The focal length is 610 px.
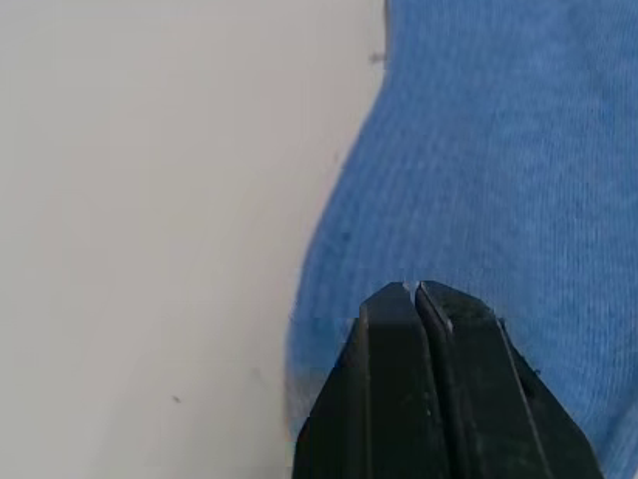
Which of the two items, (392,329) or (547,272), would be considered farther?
(547,272)

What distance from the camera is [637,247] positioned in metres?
0.135

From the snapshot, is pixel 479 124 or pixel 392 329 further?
pixel 479 124

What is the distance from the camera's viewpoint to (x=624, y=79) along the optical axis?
167 millimetres

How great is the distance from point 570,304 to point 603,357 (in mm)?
13

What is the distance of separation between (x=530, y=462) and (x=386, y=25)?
0.571 ft

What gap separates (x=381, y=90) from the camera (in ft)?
0.583

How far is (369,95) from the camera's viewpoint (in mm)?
184

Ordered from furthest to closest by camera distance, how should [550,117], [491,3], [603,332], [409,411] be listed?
1. [491,3]
2. [550,117]
3. [603,332]
4. [409,411]

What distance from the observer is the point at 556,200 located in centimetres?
14.5

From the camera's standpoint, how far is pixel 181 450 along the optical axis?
0.410 feet

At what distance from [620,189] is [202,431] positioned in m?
0.111

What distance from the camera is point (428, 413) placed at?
0.063 meters

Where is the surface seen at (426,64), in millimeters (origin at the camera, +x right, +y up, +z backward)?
(32, 52, -181)

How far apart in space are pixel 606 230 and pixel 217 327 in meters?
0.092

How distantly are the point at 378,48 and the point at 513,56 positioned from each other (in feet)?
0.143

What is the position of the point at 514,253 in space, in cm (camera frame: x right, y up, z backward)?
(4.5, -0.3, -13.8)

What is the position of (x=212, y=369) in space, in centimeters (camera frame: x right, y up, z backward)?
(-2.3, -2.8, -13.4)

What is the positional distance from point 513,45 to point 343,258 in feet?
0.304

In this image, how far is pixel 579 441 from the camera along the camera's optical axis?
0.063 meters

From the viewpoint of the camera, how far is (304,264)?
0.473 ft

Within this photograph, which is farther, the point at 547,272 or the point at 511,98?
the point at 511,98

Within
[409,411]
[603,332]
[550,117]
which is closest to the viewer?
[409,411]
